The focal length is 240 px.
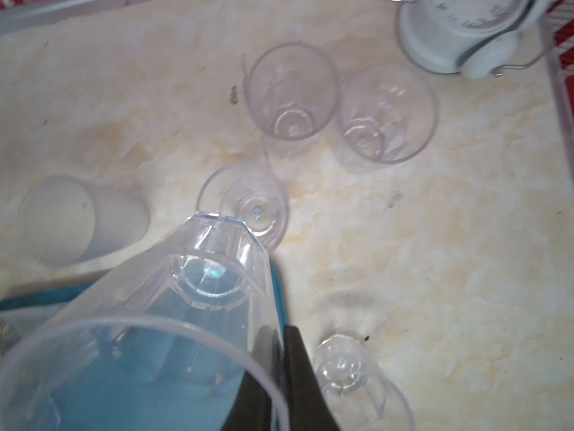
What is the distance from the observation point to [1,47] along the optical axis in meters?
0.32

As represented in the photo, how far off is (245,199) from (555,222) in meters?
0.36

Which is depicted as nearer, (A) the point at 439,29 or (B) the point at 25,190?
(A) the point at 439,29

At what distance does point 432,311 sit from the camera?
0.956 feet

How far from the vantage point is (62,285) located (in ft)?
0.99

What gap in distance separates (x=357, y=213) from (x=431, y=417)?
230 mm

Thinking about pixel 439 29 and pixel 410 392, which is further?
pixel 410 392

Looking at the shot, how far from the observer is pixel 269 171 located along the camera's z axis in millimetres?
304

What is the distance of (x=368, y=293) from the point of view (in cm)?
29.4

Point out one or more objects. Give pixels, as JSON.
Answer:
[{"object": "tilted faceted glass", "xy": [190, 299]}]

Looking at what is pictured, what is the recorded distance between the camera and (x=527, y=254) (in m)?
0.29

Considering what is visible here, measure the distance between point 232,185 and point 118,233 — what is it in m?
0.13

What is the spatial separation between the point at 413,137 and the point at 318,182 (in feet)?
0.41

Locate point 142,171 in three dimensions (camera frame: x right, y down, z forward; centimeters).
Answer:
(-19.2, -5.4, 30.8)

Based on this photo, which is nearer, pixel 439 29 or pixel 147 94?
pixel 439 29

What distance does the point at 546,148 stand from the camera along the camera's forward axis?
11.74 inches

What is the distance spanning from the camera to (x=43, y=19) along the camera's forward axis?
0.33 metres

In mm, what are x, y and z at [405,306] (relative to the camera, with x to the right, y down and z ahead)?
(138, 99, 292)
